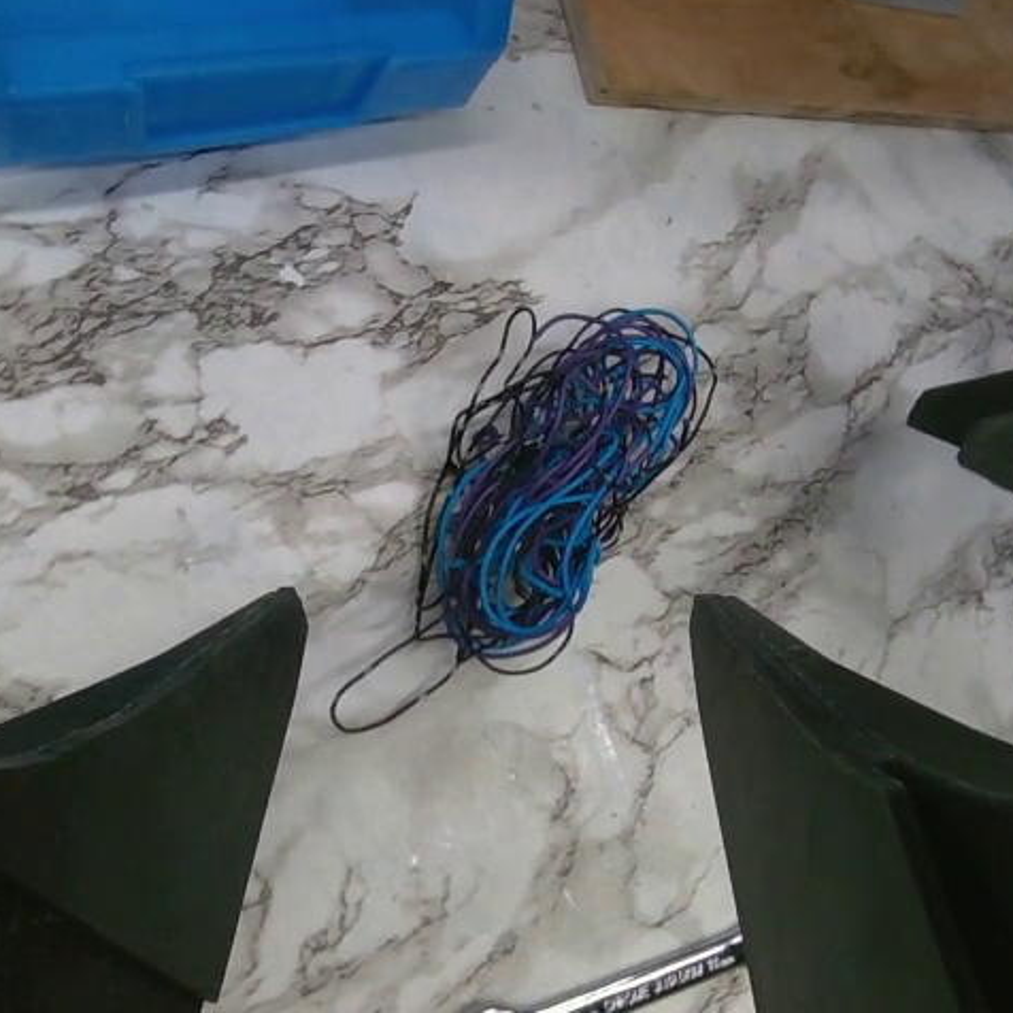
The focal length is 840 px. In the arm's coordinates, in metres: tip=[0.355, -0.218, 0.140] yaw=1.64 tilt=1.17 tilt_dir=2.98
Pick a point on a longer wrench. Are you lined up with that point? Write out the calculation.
Longer wrench: at (675, 971)
Going straight down, the gripper lands at: (325, 657)
Error right in the image ≈ 0.131 m
Error up in the image ≈ -0.106 m
Image right, in the arm's axes = (cos(yaw), sin(yaw)) = (cos(1.64), sin(1.64)) = (-0.069, 0.998)
Image up, in the arm's axes = (-sin(yaw), cos(yaw)) = (-0.998, -0.069)
Move = error right * image right + error up * image up = 0.131 * (-0.069, 0.998) + (-0.106) * (-0.998, -0.069) = (0.097, 0.138) m
New position = tip + move = (0.355, -0.218) + (0.097, 0.138) = (0.452, -0.080) m
Length of the move = sqrt(0.097^2 + 0.138^2) = 0.169 m
Lined up (within 0.02 m)? 0.169 >= 0.02, so no
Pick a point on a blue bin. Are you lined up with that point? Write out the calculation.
Blue bin: at (52, 75)
Going straight down, the gripper lands at: (325, 657)
Error right in the image ≈ -0.087 m
Error up in the image ≈ 0.127 m
Image right, in the arm's axes = (cos(yaw), sin(yaw)) = (cos(1.64), sin(1.64)) = (-0.069, 0.998)
Image up, in the arm's axes = (-sin(yaw), cos(yaw)) = (-0.998, -0.069)
Move = error right * image right + error up * image up = -0.087 * (-0.069, 0.998) + 0.127 * (-0.998, -0.069) = (-0.121, -0.096) m
New position = tip + move = (0.355, -0.218) + (-0.121, -0.096) = (0.234, -0.314) m
Length of the move = sqrt((-0.121)^2 + (-0.096)^2) = 0.154 m
Lined up (within 0.02 m)? 0.154 >= 0.02, so no
